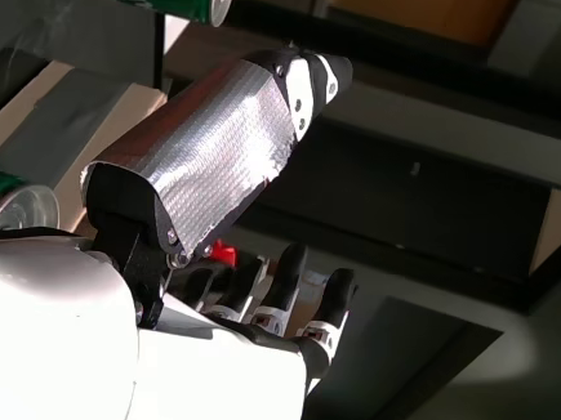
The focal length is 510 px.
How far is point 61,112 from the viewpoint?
334mm

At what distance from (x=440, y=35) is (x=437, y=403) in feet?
7.549

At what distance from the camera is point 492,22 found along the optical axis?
2079 millimetres

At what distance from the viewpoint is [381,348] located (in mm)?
3504

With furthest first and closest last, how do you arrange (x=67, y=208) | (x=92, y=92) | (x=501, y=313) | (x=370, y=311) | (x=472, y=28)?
1. (x=370, y=311)
2. (x=501, y=313)
3. (x=472, y=28)
4. (x=92, y=92)
5. (x=67, y=208)

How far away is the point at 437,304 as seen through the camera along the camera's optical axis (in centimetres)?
274.6

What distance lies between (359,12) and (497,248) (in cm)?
142.5

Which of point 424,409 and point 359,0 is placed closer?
point 359,0

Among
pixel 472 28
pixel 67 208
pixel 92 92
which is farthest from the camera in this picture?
pixel 472 28

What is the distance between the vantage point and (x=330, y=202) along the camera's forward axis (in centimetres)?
277.0

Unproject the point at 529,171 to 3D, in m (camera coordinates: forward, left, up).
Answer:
(2.062, -0.983, 0.154)

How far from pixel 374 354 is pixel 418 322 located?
471 millimetres

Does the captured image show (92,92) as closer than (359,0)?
Yes

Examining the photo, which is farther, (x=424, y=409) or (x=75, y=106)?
(x=424, y=409)

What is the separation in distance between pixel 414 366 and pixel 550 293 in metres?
1.287

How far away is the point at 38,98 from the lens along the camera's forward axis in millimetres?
339

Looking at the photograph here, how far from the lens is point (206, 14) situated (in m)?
0.297

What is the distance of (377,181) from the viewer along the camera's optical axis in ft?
8.753

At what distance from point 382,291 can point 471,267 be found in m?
0.500

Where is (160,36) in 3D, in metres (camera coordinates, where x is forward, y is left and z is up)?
(0.585, 0.144, 0.208)

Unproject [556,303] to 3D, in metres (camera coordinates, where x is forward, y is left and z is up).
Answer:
(2.523, -1.307, -0.440)

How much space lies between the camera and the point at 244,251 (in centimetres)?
284.6

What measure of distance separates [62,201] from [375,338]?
3356 mm
